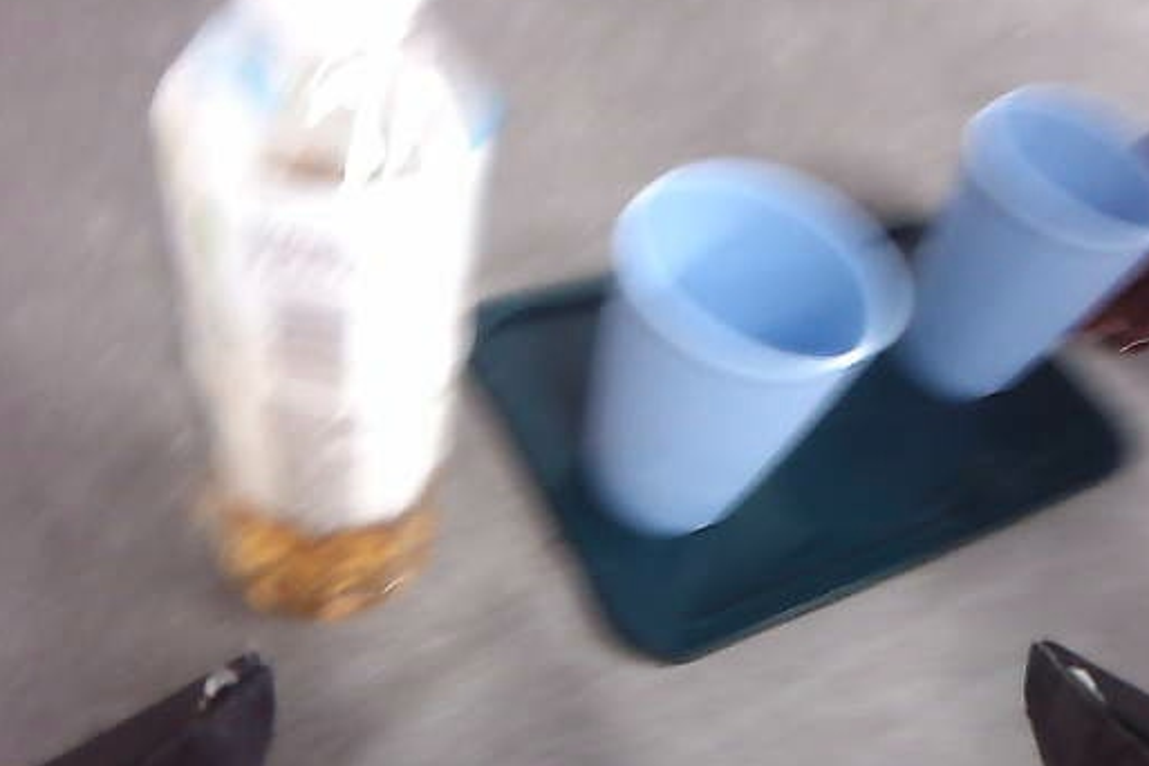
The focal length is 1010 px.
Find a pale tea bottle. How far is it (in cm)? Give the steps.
Location: (325, 343)
Edges: (173, 256), (475, 256)
Apparent size = 475 - 173 = 302 px
Real size ≈ 6.2 cm
Depth = focal length × real size / apparent size = 1010 × 6.2 / 302 = 20.7 cm
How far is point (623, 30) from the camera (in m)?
0.551
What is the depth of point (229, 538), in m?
0.293
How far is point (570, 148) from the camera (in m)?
0.479
